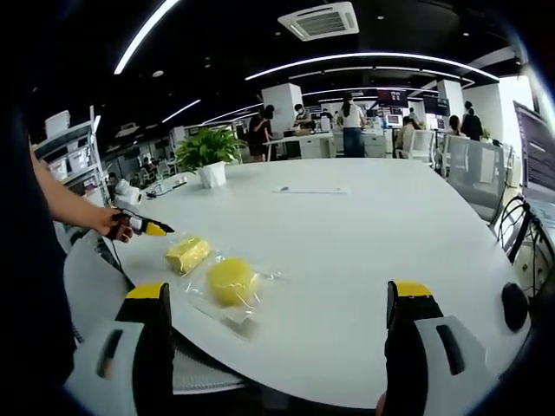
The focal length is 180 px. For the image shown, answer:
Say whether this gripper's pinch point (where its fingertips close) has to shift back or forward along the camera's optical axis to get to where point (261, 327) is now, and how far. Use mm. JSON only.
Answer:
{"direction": "forward", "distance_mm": 81}

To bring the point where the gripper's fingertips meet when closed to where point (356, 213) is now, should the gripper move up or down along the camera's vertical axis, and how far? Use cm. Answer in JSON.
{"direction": "up", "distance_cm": 3.3}

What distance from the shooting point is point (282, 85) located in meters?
4.56

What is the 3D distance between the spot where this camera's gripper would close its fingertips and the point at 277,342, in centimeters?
13.1

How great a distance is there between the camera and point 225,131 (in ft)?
3.01

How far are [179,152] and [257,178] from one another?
0.46 metres

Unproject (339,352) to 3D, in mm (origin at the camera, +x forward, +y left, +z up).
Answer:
(154, -72, -173)

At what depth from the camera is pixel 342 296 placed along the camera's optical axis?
235 mm

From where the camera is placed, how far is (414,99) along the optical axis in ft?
12.53

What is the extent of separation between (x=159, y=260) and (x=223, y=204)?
1.139ft

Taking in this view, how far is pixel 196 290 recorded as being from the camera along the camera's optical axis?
0.28 meters

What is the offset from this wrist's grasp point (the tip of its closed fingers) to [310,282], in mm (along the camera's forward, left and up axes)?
(149, -40, -70)

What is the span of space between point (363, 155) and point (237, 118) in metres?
4.59

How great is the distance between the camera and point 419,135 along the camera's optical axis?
168.1 cm

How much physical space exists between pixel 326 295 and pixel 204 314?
193mm

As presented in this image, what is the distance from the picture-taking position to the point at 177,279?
315mm

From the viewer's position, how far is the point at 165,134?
5263mm

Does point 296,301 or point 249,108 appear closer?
point 296,301

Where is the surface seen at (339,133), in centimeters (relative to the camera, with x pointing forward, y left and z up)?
(288.7, -105.5, 123.9)

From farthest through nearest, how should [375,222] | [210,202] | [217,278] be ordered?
[210,202]
[375,222]
[217,278]

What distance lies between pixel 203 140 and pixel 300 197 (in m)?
0.59

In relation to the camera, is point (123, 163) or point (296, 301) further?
point (123, 163)

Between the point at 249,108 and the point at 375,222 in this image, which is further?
the point at 249,108

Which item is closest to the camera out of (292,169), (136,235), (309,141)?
(136,235)

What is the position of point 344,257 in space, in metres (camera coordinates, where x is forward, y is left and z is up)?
(0.315, -0.123, -0.098)

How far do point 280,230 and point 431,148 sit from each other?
94.76 inches

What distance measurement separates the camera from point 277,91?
15.379ft
